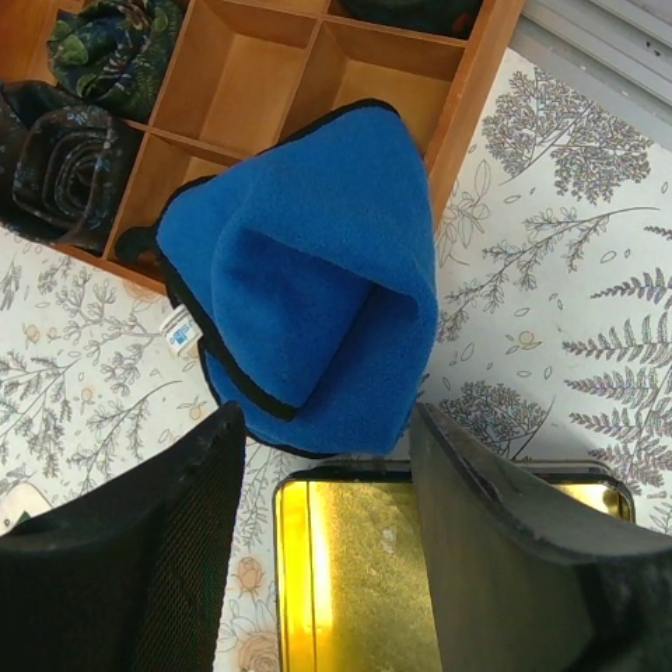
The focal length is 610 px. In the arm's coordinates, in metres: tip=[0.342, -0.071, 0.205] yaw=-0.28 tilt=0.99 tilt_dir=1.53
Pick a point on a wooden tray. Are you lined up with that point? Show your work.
Wooden tray: at (279, 59)
Spot straight below the gripper: (457, 399)
Error right in the picture ≈ -0.105 m
Error up in the picture ≈ 0.213 m
Picture right, in the arm's axes = (cos(yaw), sin(yaw)) = (cos(-0.28), sin(-0.28)) = (0.961, -0.276)
Picture up, in the arm's axes = (-sin(yaw), cos(yaw)) = (0.276, 0.961)
Move = error right · picture right + error up · picture up = -0.105 · (0.961, -0.276) + 0.213 · (0.276, 0.961) = (-0.042, 0.234) m
Target = tip + move = (0.342, -0.071) + (-0.042, 0.234) = (0.300, 0.163) m
Distance to move = √((-0.042)² + 0.234²) = 0.238 m
Lined up (within 0.02 m)? 0.238 ≥ 0.02, so no
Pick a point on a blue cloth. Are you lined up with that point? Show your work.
Blue cloth: at (294, 241)
Spot straight below the gripper: (457, 399)
Error right in the picture ≈ -0.046 m
Error up in the picture ≈ 0.067 m
Picture right, in the arm's axes = (cos(yaw), sin(yaw)) = (cos(-0.28), sin(-0.28)) = (0.961, -0.276)
Picture up, in the arm's axes = (-sin(yaw), cos(yaw)) = (0.276, 0.961)
Move = error right · picture right + error up · picture up = -0.046 · (0.961, -0.276) + 0.067 · (0.276, 0.961) = (-0.026, 0.077) m
Target = tip + move = (0.342, -0.071) + (-0.026, 0.077) = (0.316, 0.006) m
Distance to move = √((-0.026)² + 0.077²) = 0.081 m
Lined up (within 0.02 m)? 0.081 ≥ 0.02, so no
